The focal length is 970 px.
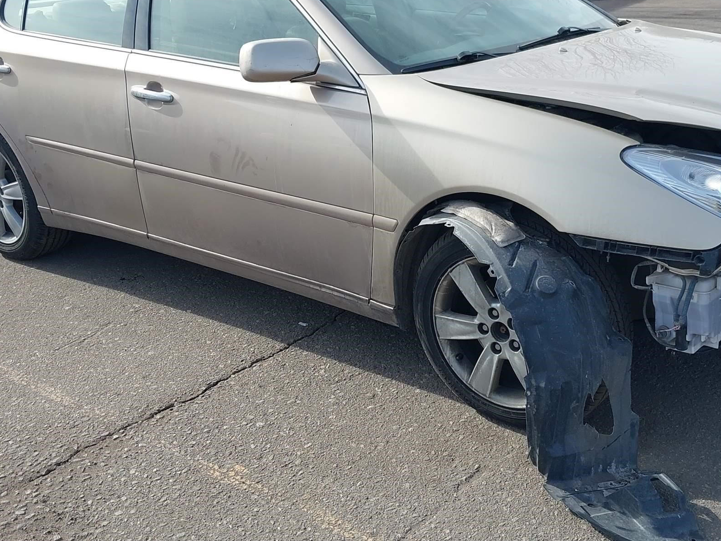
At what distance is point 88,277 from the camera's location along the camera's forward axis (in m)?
5.01

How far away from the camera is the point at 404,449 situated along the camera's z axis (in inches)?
130

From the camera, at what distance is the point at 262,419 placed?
3560 millimetres

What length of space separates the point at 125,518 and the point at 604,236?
5.59ft

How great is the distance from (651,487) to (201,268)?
2776mm

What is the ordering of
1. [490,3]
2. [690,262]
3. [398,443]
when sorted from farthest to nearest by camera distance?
[490,3], [398,443], [690,262]

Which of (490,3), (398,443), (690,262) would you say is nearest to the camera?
(690,262)

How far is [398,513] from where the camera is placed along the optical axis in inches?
118

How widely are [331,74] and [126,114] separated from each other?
1.13 meters

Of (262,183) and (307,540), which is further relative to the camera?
(262,183)

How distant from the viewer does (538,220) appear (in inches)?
123

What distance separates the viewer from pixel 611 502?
2862mm

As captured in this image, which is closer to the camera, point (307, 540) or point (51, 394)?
point (307, 540)

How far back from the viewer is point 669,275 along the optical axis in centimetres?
287

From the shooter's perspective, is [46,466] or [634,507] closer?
[634,507]

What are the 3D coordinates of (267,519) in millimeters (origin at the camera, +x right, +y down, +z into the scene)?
(-279, 756, 3016)

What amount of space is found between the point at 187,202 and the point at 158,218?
234mm

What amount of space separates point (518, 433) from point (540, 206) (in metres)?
0.84

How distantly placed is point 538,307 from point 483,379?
484mm

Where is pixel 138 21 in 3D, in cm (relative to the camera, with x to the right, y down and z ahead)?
(-95, -107, 421)

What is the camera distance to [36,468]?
338 cm

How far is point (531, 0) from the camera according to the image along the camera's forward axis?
431 cm

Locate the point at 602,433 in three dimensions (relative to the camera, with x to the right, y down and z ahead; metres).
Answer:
(0.77, 0.52, 3.07)
